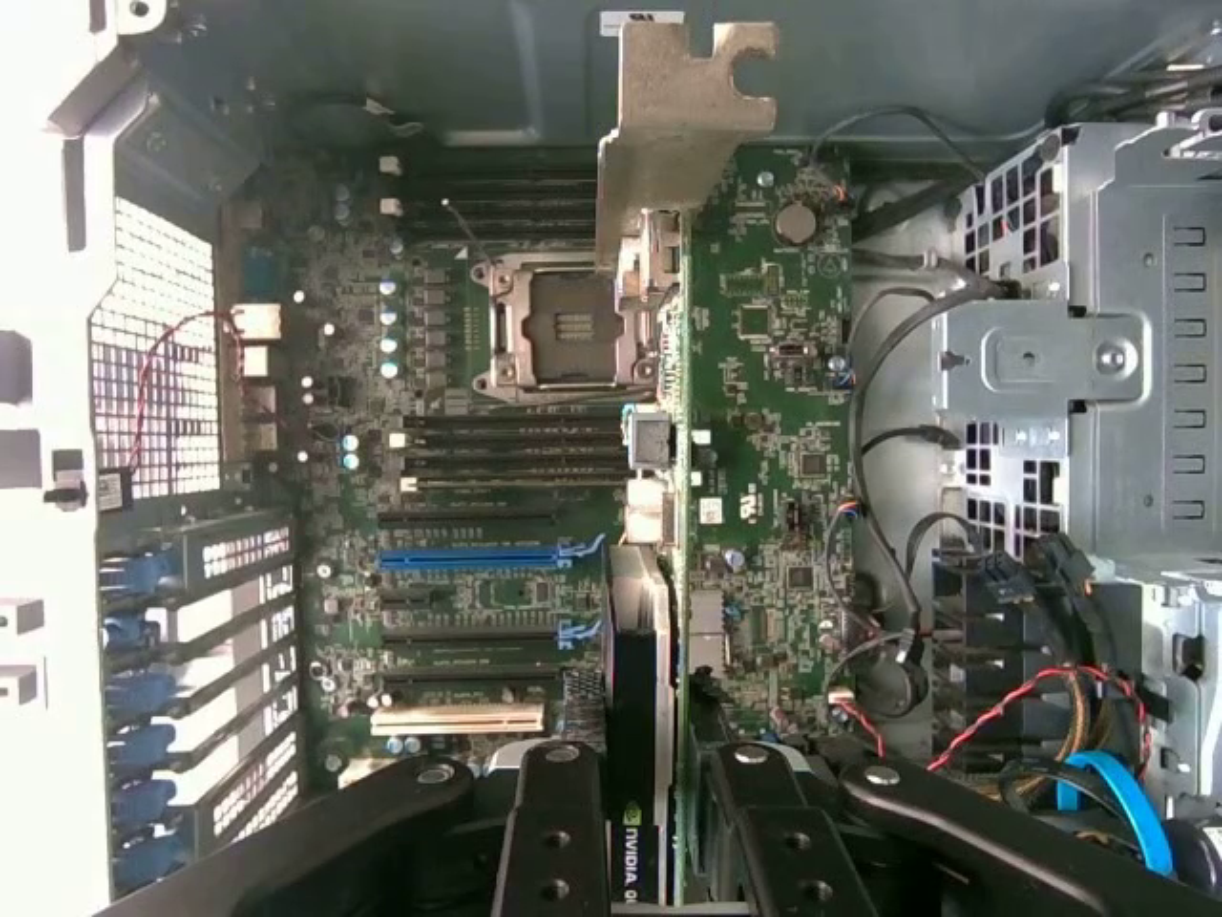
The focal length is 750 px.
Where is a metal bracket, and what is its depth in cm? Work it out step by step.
Position in the image: (1012, 362)
Edges: (934, 361), (1146, 361)
Apparent size = 1146 − 934 = 212 px
True size ≈ 8.8 cm
Depth = focal length × true size ÷ apparent size = 750 × 8.8 ÷ 212 = 31.1 cm
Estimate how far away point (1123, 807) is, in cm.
24.4
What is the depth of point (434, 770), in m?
0.10
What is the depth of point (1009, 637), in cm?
31.3
